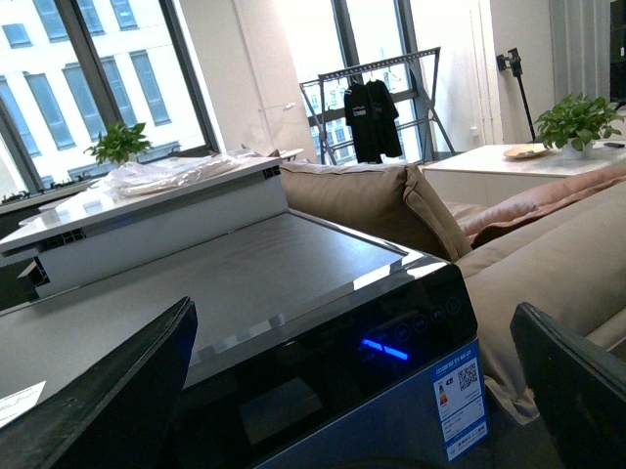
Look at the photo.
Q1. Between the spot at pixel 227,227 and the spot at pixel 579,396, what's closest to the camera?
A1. spot at pixel 579,396

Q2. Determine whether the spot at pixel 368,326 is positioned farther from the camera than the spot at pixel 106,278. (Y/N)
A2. N

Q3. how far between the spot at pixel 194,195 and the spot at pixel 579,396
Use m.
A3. 0.713

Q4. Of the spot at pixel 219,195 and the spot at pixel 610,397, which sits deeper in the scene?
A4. spot at pixel 219,195

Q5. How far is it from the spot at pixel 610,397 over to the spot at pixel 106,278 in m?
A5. 0.745

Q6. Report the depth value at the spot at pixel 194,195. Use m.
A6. 0.725

